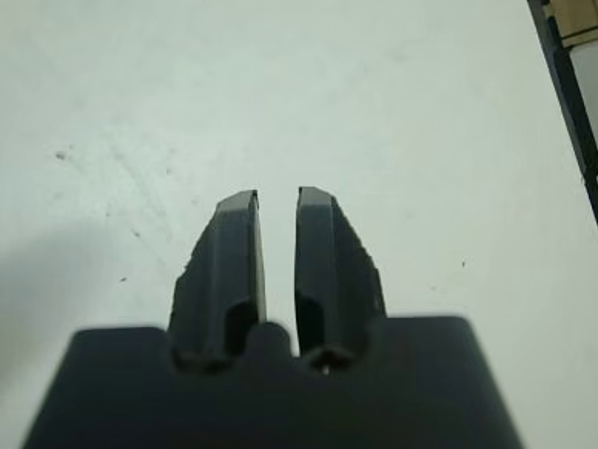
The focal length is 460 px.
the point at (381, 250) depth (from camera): 26.9 centimeters.
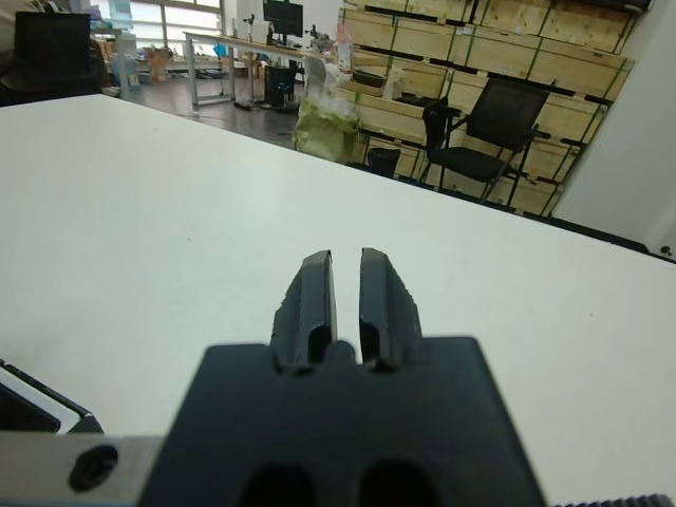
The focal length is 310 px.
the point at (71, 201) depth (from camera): 36.1 centimeters.
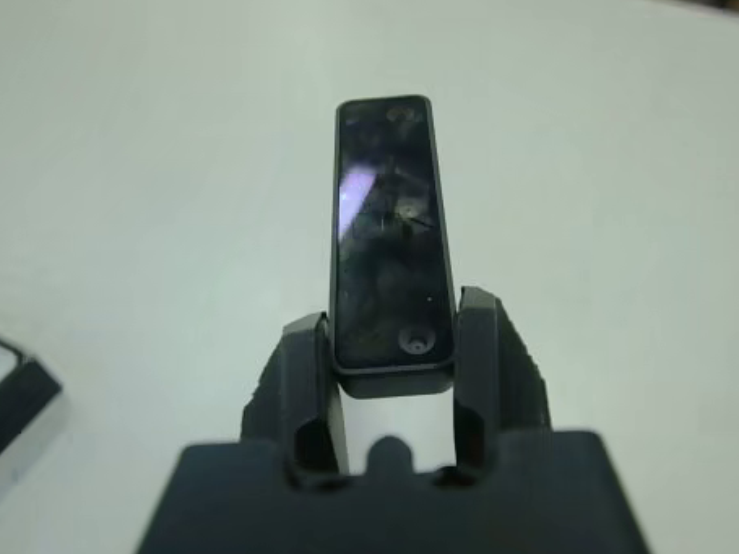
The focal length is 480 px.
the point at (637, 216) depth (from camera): 25.0 centimeters.
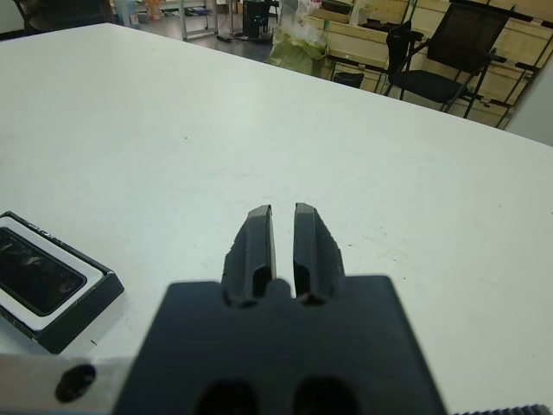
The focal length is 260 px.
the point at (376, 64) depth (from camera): 236.8 centimeters.
